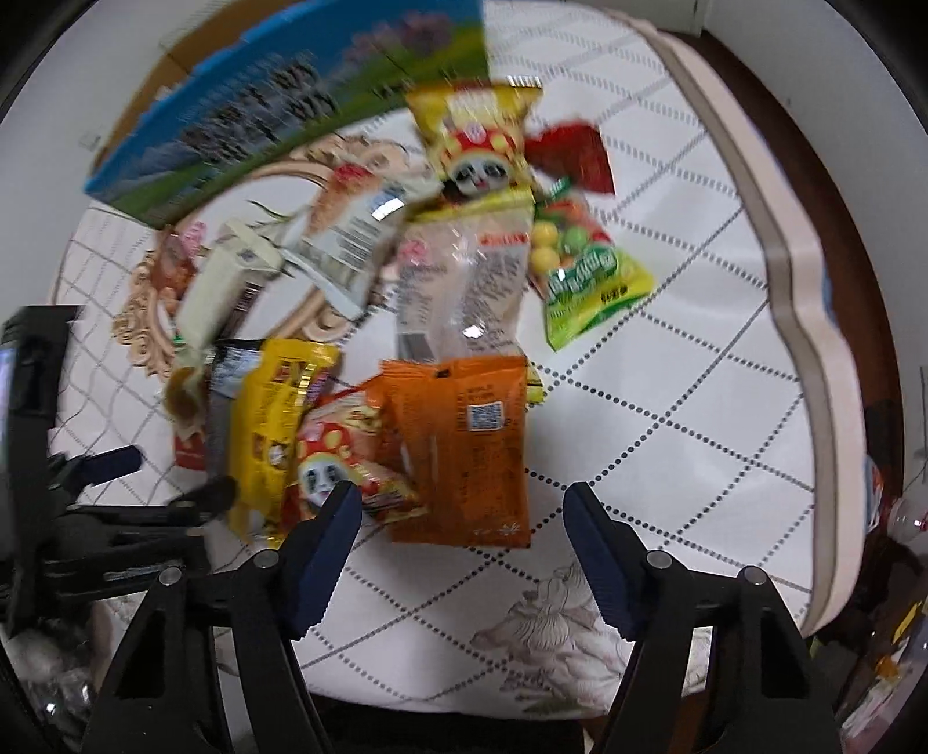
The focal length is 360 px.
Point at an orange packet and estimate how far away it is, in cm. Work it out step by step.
Pixel: (459, 412)
Opposite edges: (407, 453), (522, 451)
Apparent size = √((522 - 407)² + (453 - 451)²) = 115 px
Real size ≈ 6.0 cm
Distance from the camera = focal length × real size / apparent size = 360 × 6.0 / 115 = 18.8 cm
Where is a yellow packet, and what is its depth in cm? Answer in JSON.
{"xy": [288, 380], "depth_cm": 20.2}
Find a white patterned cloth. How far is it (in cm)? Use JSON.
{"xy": [674, 406], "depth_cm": 16.8}
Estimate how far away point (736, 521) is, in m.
0.15
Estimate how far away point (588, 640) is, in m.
0.16
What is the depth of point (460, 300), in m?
0.20
